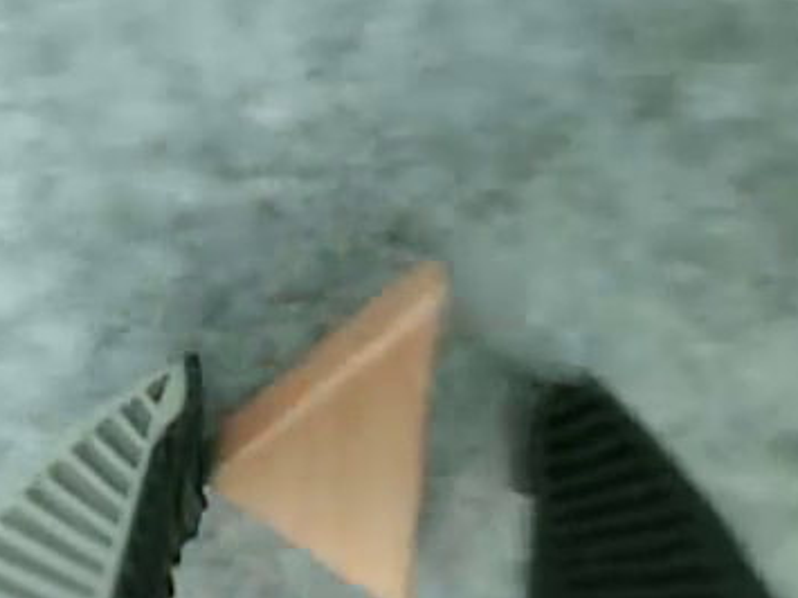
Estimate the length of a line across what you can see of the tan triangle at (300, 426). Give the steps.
True size ≈ 2.2 cm
Edge pixels: (230, 419), (422, 439)
Apparent size = √((422 − 230)² + (439 − 419)²) = 193 px
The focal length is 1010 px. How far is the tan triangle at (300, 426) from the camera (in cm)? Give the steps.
Depth = focal length × true size ÷ apparent size = 1010 × 2.2 ÷ 193 = 11.5 cm
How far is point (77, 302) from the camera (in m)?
0.108
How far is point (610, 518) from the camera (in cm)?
9.6
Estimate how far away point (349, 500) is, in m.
0.115
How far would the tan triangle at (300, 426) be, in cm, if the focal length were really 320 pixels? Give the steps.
Depth = focal length × true size ÷ apparent size = 320 × 2.2 ÷ 193 = 3.6 cm
